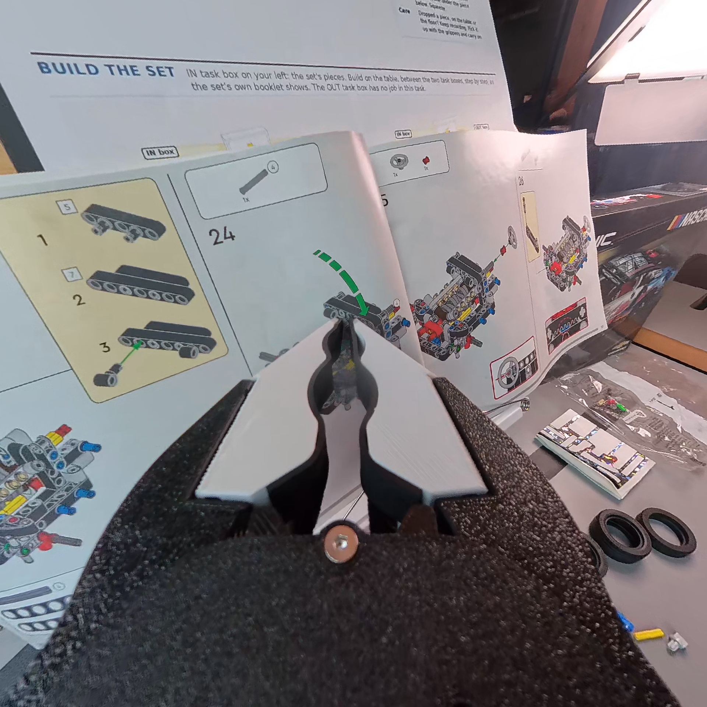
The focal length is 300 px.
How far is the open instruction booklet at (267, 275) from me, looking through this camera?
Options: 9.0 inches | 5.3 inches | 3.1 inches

5.3 inches

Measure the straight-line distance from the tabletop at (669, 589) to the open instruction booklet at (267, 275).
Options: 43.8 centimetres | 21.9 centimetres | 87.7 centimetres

43.8 centimetres

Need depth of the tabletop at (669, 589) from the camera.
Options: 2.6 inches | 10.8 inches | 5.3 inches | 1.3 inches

10.8 inches

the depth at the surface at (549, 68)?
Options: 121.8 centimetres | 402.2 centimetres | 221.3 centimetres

221.3 centimetres

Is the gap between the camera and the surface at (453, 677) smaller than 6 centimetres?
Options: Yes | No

Yes

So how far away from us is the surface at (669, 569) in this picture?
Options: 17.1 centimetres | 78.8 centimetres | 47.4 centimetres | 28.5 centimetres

28.5 centimetres

